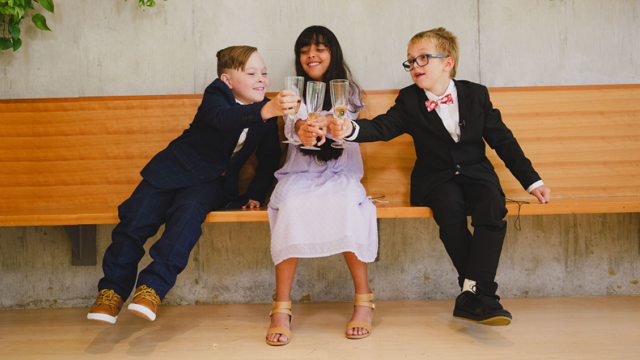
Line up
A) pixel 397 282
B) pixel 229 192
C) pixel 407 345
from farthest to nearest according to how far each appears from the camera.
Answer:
pixel 397 282 → pixel 229 192 → pixel 407 345

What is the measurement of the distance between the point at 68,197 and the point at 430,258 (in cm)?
191

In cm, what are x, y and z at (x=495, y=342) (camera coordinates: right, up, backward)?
(67, -62, -165)

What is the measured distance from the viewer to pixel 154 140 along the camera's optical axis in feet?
7.22

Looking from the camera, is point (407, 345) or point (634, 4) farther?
point (634, 4)

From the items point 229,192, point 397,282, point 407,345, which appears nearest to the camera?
point 407,345

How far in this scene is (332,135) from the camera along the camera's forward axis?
1.67 metres

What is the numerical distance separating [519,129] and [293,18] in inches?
51.8

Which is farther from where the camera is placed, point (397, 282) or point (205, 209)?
point (397, 282)

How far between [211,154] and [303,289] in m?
0.89

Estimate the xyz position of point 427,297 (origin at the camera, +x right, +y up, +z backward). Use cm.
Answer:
(57, -62, -229)

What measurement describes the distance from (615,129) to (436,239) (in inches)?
41.3

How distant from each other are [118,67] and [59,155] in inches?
22.0

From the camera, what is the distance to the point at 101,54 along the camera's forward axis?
2325mm

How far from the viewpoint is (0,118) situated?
2.21 m

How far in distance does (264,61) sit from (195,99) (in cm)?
42

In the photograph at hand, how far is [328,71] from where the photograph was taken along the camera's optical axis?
6.74 feet

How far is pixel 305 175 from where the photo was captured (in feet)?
6.34

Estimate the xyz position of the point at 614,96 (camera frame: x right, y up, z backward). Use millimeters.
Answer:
(1494, 422, -2177)

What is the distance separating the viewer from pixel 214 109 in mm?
1774

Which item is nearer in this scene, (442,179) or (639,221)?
(442,179)

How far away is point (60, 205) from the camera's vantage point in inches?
86.1

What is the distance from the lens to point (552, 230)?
90.6 inches
